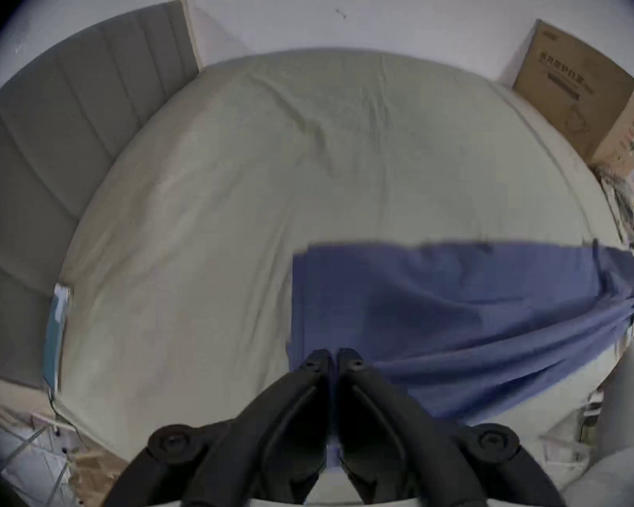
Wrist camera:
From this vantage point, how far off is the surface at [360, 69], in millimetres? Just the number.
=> 486
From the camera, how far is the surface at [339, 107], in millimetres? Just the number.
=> 356
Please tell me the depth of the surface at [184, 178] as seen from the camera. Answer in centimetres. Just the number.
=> 28.3
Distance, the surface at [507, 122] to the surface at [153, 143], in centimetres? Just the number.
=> 85.7
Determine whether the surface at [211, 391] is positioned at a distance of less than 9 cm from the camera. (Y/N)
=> N.
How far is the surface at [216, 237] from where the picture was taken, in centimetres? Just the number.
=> 23.1
